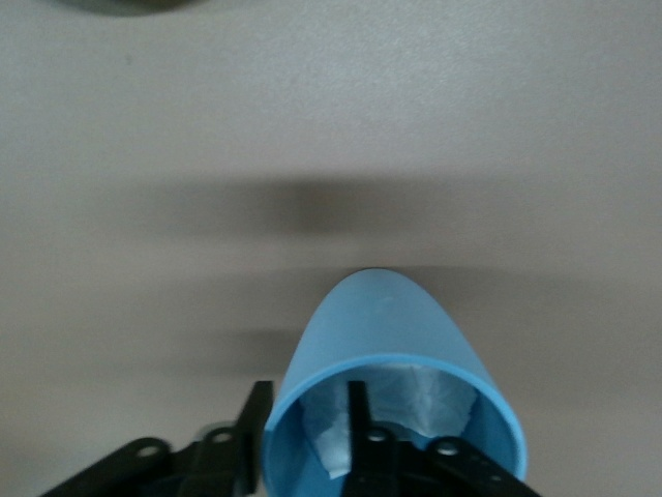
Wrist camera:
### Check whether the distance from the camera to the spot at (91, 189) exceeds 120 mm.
Yes.

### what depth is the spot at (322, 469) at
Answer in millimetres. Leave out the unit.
153

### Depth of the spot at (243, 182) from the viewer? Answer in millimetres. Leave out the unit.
195

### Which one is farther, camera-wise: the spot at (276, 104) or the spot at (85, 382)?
spot at (85, 382)

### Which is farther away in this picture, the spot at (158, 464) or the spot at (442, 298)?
spot at (442, 298)

